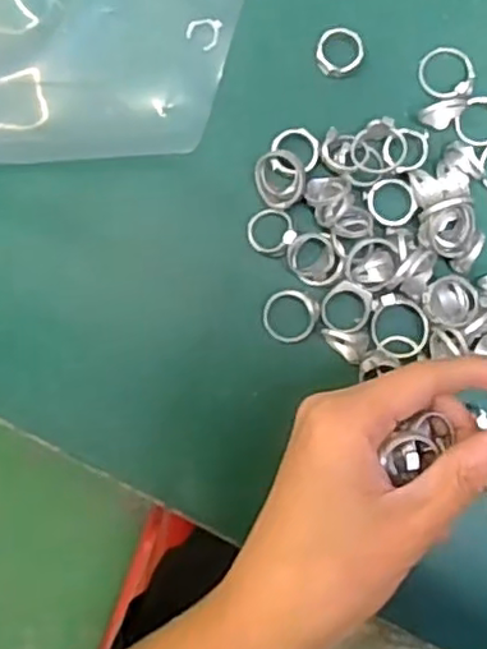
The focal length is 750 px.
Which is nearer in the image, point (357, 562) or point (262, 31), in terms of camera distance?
point (357, 562)

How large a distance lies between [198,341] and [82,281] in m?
0.057

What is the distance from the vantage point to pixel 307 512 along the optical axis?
256 mm

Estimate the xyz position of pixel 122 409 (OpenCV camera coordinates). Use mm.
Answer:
(-52, 35, 342)

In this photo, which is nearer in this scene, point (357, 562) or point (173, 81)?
point (357, 562)

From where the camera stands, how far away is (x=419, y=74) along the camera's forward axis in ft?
1.089

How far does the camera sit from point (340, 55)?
0.329 metres

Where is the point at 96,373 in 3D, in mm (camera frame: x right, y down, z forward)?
(-63, 20, 341)

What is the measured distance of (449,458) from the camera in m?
0.267

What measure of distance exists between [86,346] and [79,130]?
9.6 cm

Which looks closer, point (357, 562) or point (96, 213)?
point (357, 562)

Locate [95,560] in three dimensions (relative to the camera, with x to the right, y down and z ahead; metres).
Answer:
(-0.194, 0.310, 1.094)

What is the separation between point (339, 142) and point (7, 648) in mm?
946

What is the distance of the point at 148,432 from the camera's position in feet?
1.125

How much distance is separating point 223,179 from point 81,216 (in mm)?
65

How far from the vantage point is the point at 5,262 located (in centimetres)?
34.3

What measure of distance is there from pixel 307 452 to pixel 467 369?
6.9cm

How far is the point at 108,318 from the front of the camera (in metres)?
0.341

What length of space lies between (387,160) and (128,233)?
0.121m

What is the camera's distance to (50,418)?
34.0 cm

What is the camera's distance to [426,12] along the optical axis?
332 mm
